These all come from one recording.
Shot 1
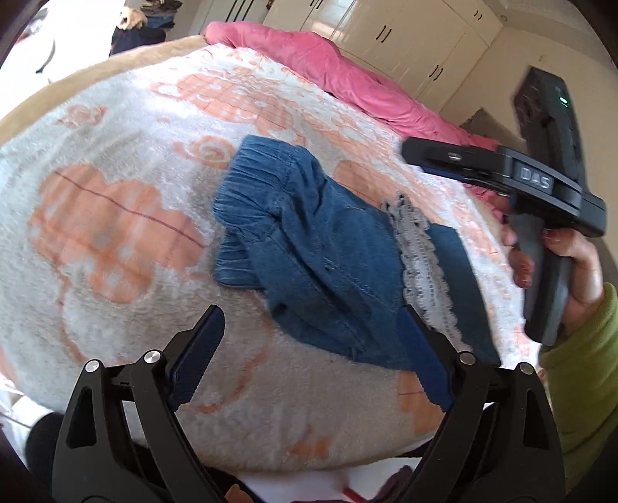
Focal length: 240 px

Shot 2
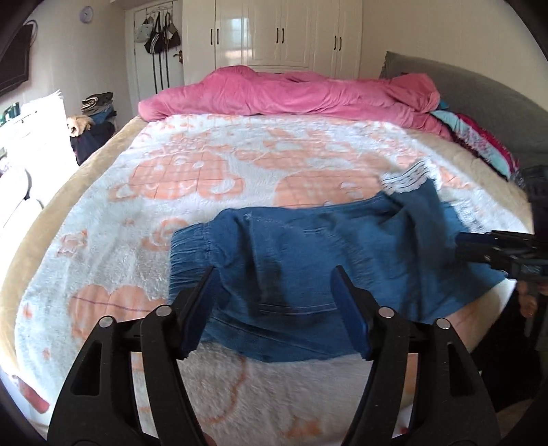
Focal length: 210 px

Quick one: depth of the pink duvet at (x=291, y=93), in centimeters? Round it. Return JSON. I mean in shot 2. {"result_cm": 72}
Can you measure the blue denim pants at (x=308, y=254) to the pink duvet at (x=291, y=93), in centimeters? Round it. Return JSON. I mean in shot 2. {"result_cm": 74}
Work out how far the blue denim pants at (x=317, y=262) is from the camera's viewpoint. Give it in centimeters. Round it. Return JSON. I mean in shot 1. {"result_cm": 13}
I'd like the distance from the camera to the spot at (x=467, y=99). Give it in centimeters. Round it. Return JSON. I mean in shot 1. {"result_cm": 188}
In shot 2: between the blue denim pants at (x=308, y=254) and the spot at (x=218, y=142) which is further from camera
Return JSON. {"result": "spot at (x=218, y=142)"}
